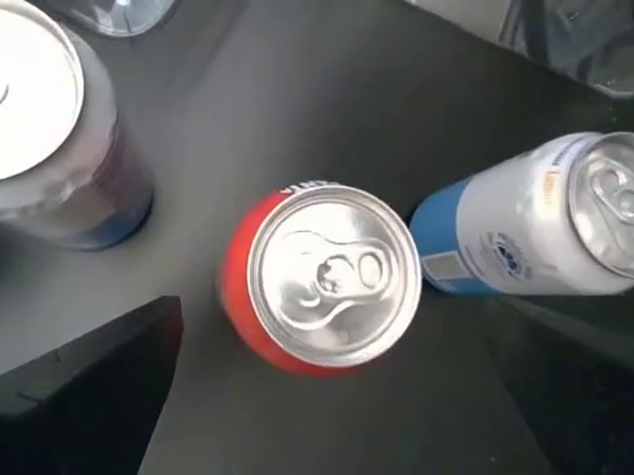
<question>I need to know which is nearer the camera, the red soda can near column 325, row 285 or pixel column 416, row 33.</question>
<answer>the red soda can near column 325, row 285</answer>
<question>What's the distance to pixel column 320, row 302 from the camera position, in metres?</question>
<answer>Maybe 0.119 metres.</answer>
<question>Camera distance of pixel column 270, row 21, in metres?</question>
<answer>The camera is 0.257 metres from pixel column 270, row 21.</answer>
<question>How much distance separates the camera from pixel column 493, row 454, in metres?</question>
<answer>0.259 metres from the camera.</answer>
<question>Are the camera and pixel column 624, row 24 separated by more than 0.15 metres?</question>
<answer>Yes.</answer>
